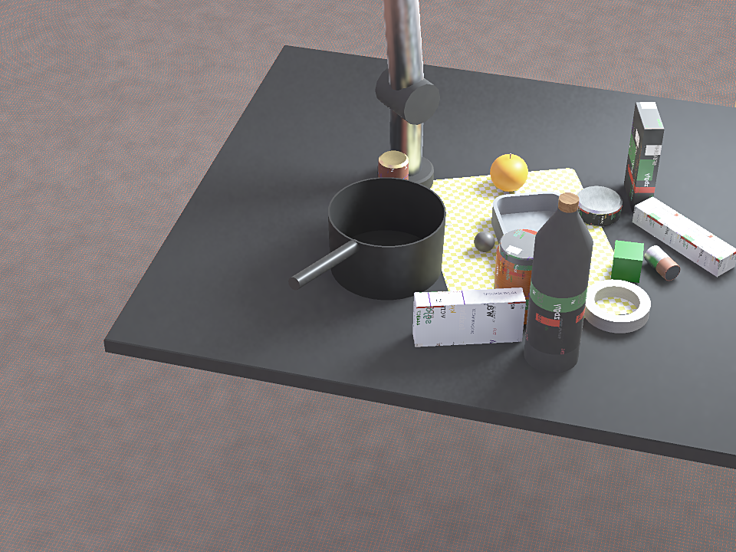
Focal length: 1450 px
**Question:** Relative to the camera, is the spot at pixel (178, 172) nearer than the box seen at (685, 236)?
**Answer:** nope

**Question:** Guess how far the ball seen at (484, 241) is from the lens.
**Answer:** about 2.52 meters

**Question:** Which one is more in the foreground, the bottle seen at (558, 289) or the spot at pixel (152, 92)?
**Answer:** the bottle seen at (558, 289)

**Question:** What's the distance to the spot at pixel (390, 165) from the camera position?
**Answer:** about 2.52 meters

